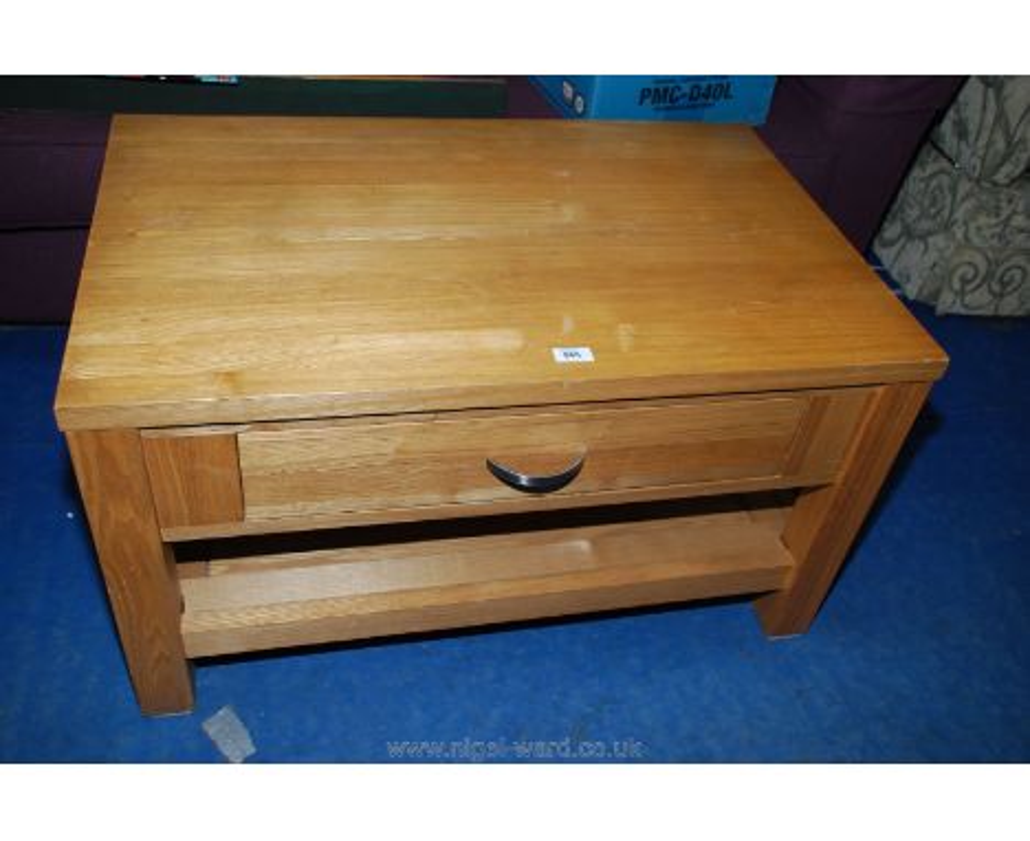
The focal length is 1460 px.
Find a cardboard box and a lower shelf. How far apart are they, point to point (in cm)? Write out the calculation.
Cardboard box: at (661, 97), depth ≈ 200.7 cm
Lower shelf: at (474, 580), depth ≈ 164.0 cm
Offset across the image ≈ 67.0 cm
Depth offset = 200.7 − 164.0 = 36.7 cm
Straight-line distance = √(offset across the image² + depth offset²) = √(67.0² + 36.7²) = 76.4 cm
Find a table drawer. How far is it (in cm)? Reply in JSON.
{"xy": [524, 452], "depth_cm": 146.6}
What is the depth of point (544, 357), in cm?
142.7
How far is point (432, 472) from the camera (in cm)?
146.0
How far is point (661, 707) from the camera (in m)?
1.719
